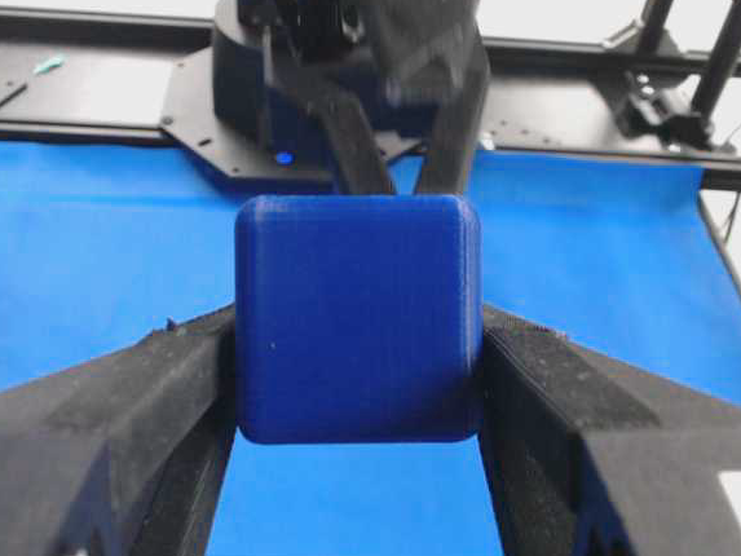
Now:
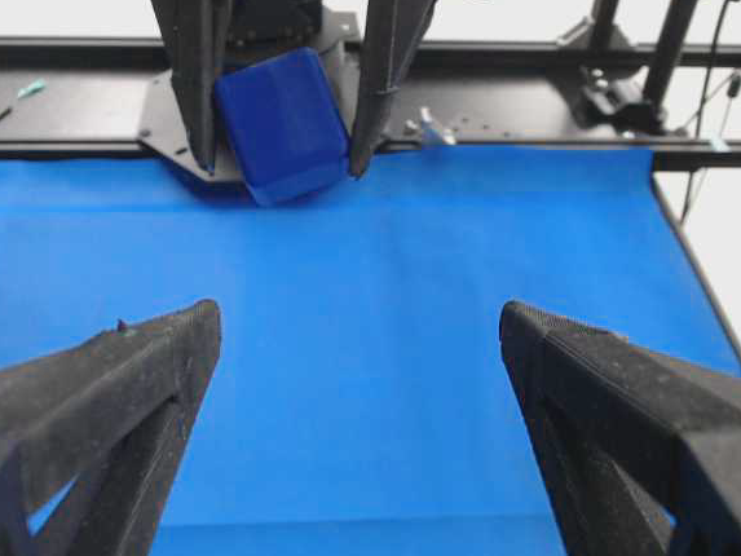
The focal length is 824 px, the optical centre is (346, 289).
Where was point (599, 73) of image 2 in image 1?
[645, 79]
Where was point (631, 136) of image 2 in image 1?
[677, 150]
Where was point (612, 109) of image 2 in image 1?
[658, 119]
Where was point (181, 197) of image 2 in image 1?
[202, 191]
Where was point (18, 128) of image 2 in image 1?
[33, 108]
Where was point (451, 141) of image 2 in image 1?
[490, 146]
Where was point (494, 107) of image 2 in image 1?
[535, 112]
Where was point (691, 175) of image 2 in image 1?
[738, 195]
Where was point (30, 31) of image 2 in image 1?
[51, 3]
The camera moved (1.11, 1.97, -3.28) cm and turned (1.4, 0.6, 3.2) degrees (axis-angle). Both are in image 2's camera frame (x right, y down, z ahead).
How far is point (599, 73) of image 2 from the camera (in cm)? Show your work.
In image 1: (645, 79)
Lens distortion: small
Without the rotation = (645, 79) rotated by (-1.4, -0.6, -3.2) degrees = (622, 85)
Shift in x = 622 − 599 = 23 px
Pixels from centre = 622 − 346 = 276 px
Depth = (focal length × move right − pixels from centre × move ahead) ÷ shift = (824 × 1.11 − 276 × (-3.28)) ÷ 23 = (914.64 − (-905.28)) ÷ 23 = 1819.92 ÷ 23 = 79.1 cm
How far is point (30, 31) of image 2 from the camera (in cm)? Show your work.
In image 1: (51, 3)
Lens distortion: small
Without the rotation = (51, 3) rotated by (-1.4, -0.6, -3.2) degrees = (29, 41)
Shift in y = 41 − 31 = 10 px
Pixels from centre = 41 − 289 = -248 px
Depth = (focal length × move down − pixels from centre × move ahead) ÷ shift = (824 × 1.97 − (-248) × (-3.28)) ÷ 10 = (1623.28 − 813.44) ÷ 10 = 809.84 ÷ 10 = 81.0 cm
